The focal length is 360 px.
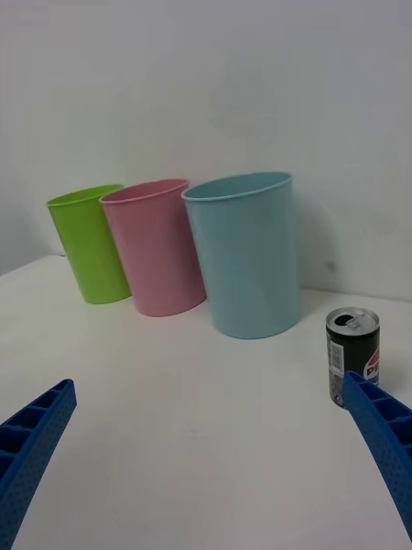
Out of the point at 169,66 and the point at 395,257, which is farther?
the point at 169,66

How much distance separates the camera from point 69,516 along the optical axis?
0.33 meters

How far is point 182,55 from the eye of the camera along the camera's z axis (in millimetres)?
622

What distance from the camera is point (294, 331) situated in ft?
1.79

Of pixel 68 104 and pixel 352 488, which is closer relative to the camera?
pixel 352 488

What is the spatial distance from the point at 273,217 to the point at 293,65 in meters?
0.24

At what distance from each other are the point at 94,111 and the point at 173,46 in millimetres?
258

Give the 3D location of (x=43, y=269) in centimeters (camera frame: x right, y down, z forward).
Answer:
(-49.1, -1.8, 108.5)

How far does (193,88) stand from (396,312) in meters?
0.50

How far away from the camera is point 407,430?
0.11 metres

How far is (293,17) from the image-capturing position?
502 millimetres

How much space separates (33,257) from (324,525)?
1.25 m

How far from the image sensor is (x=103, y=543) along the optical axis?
0.994 feet

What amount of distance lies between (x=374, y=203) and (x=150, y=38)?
48.4 cm

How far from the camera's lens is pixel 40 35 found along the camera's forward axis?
0.80m

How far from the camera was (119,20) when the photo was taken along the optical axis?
0.67 metres

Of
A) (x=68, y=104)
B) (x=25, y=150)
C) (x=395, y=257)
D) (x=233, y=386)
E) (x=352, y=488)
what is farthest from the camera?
(x=25, y=150)

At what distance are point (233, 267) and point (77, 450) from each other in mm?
298

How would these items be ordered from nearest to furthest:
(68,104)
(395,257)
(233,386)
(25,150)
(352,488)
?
(352,488)
(233,386)
(395,257)
(68,104)
(25,150)

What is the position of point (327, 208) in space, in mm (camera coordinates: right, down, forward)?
(197, -107, 585)

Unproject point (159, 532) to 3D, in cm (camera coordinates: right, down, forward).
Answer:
(-4.0, 22.3, 30.3)

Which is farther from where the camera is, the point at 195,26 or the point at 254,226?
the point at 195,26

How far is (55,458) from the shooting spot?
399 mm
